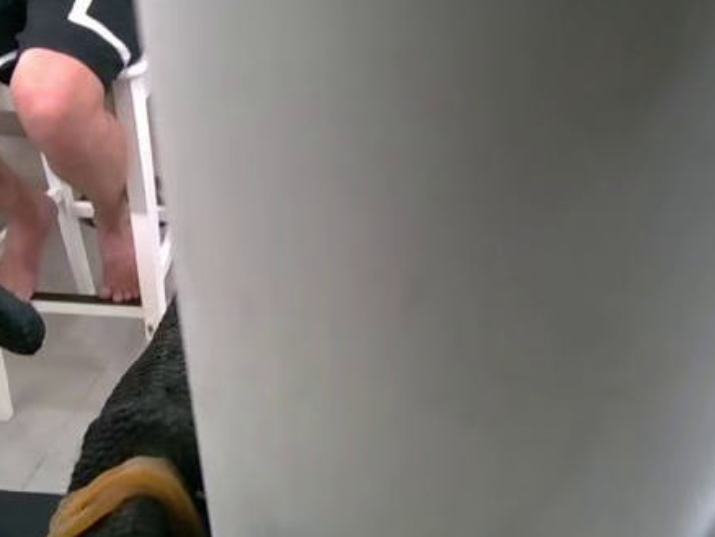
Operator: What's the depth of pixel x=655, y=170 in this frame?
A: 12.2 cm B: 7.7 cm C: 4.8 cm
Robot: C
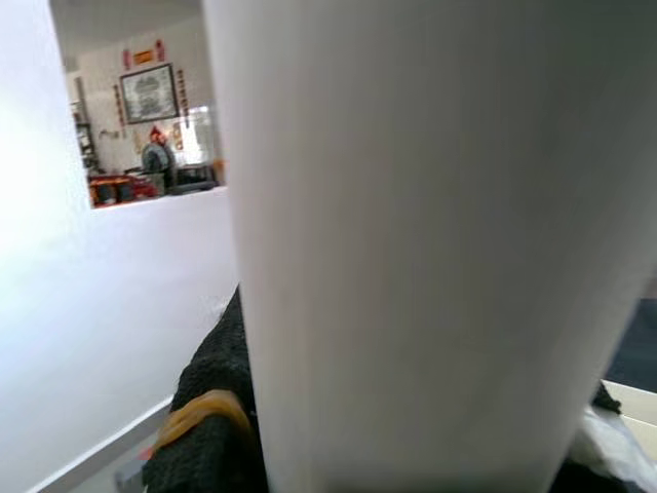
Operator: What's the depth of pixel x=550, y=379 in this frame?
A: 2.9 cm B: 1.5 cm C: 5.9 cm
Robot: C
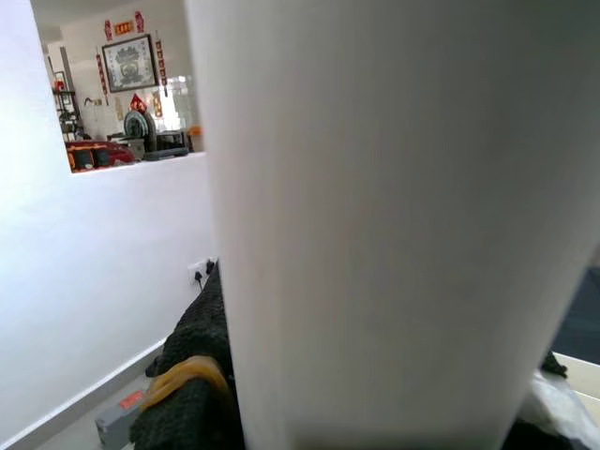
Operator: What's the depth of pixel x=291, y=370 in this frame?
A: 19.4 cm B: 6.1 cm C: 10.9 cm D: 3.4 cm
Robot: B
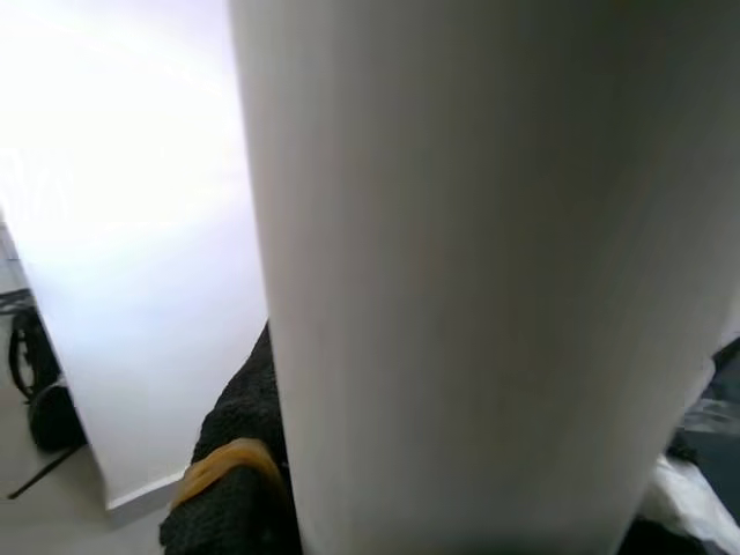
Operator: What's the depth of pixel x=328, y=180 in this frame?
A: 4.5 cm B: 9.8 cm C: 21.2 cm
Robot: A
